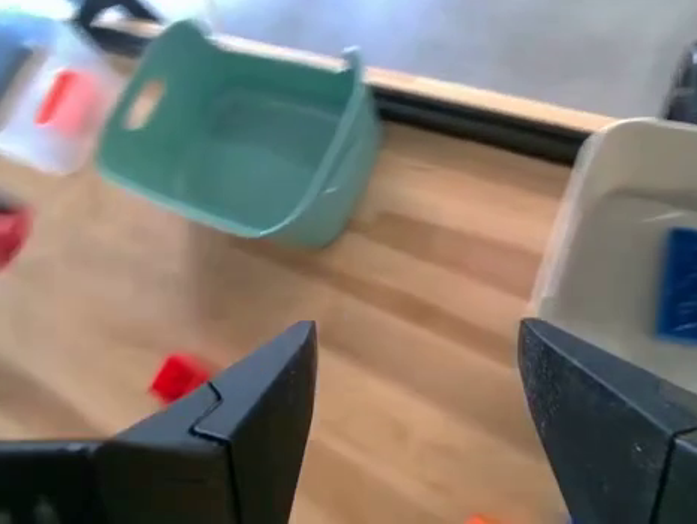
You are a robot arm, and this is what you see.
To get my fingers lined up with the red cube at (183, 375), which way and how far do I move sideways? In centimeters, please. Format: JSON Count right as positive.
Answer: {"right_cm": -15.6}
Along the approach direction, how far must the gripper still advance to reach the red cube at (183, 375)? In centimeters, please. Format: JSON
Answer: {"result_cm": 21.3}
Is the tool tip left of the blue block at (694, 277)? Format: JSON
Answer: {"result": true}
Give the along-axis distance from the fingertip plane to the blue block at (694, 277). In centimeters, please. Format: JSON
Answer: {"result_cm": 16.0}
